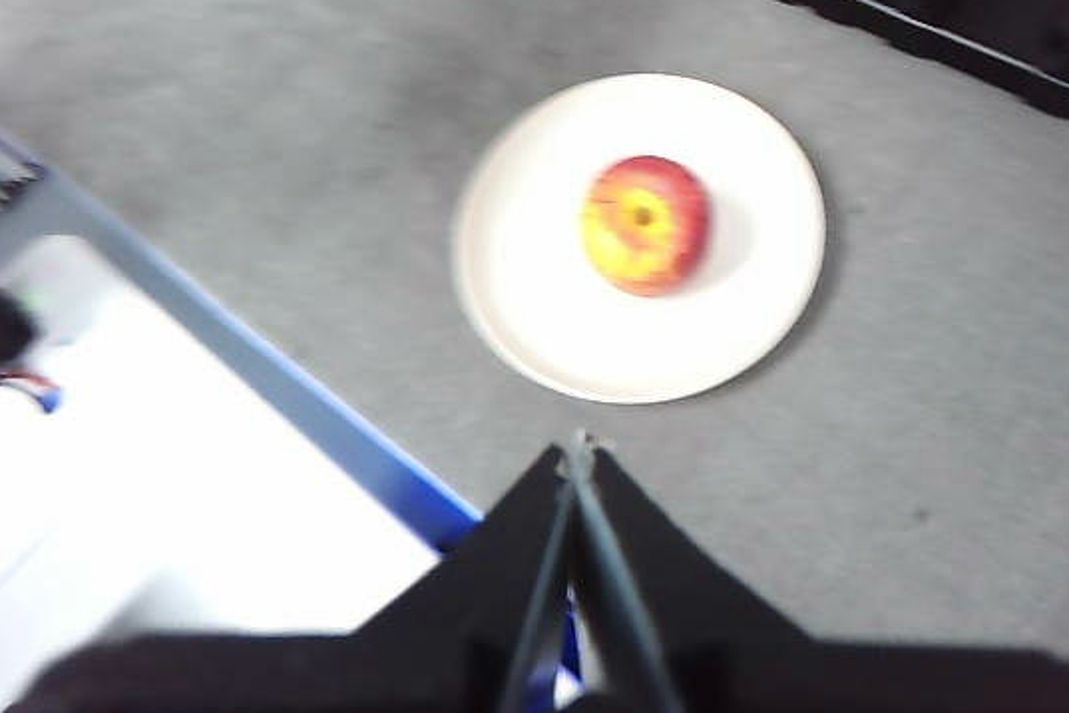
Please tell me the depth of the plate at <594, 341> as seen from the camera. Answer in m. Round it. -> Close to 0.49 m.
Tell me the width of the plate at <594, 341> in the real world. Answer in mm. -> About 204 mm across.
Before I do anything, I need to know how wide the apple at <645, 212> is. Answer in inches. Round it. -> Maybe 3 in.
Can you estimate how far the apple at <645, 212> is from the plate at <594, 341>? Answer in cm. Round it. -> Roughly 8 cm in a straight line.
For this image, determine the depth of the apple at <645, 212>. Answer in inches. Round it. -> Roughly 18 in from the viewpoint.
